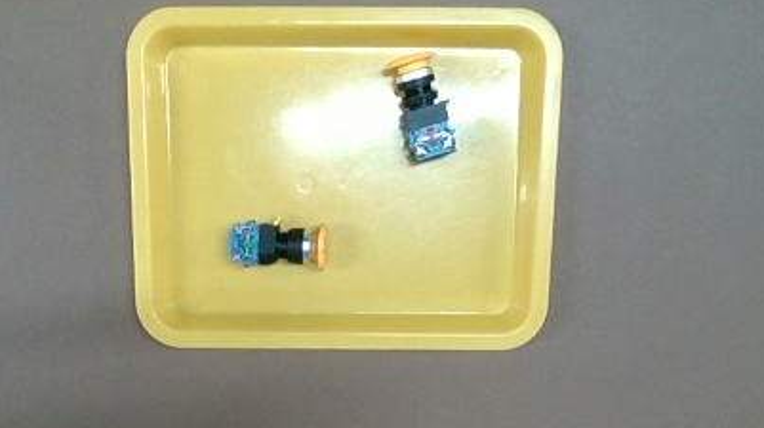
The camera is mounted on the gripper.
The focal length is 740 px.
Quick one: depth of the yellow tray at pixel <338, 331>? Around 60.0 centimetres.
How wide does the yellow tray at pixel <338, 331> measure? Around 33.3 centimetres.
